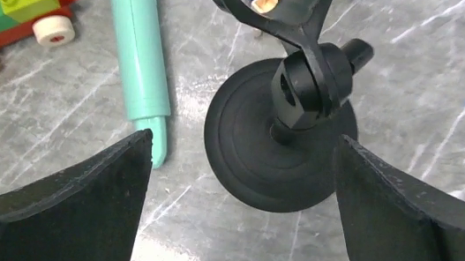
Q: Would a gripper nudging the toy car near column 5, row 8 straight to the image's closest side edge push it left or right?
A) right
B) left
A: B
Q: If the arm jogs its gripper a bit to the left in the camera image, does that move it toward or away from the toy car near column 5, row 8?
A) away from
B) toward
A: B
